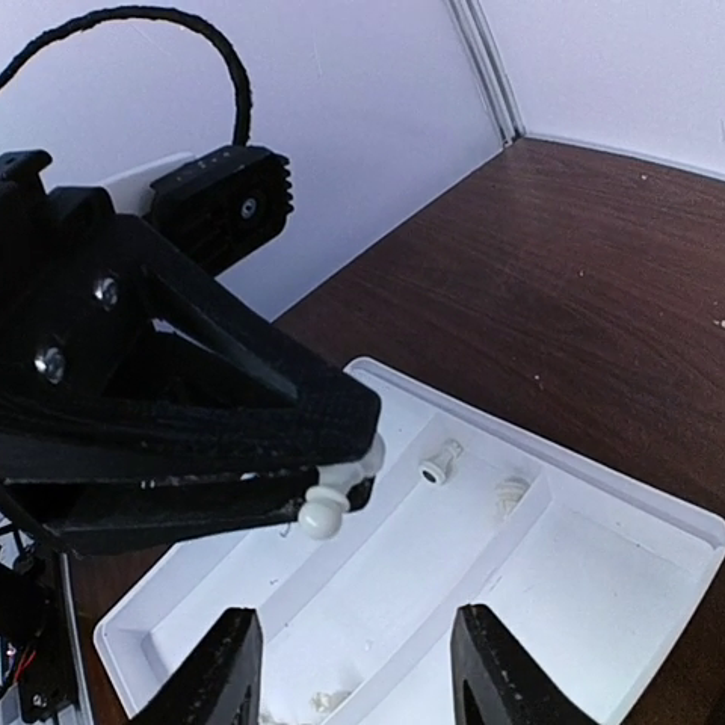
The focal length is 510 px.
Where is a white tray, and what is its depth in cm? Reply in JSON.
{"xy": [601, 565], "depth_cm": 22.7}
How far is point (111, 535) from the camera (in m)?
0.10
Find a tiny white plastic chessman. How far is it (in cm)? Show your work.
Pixel: (434, 468)
Edges: (423, 480), (461, 448)
Apparent size = sqrt((461 - 423)**2 + (480 - 448)**2) = 50 px
Real size ~ 3.1 cm
Distance = focal length * real size / apparent size = 510 * 3.1 / 50 = 31.6 cm
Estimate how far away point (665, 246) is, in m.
0.36
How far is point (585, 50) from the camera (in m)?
0.45
